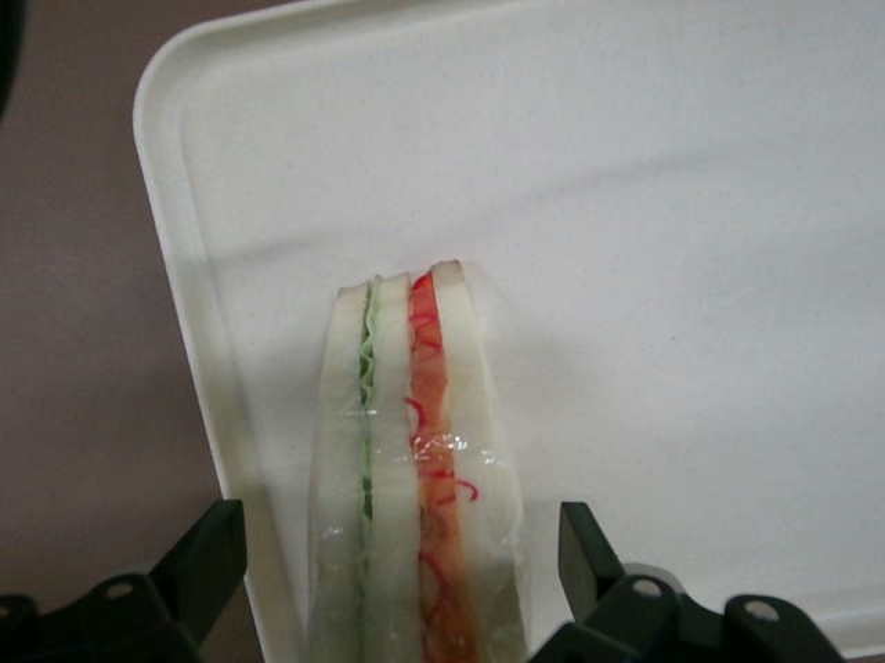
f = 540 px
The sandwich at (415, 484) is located 0.026 m from the end effector's fingertips.
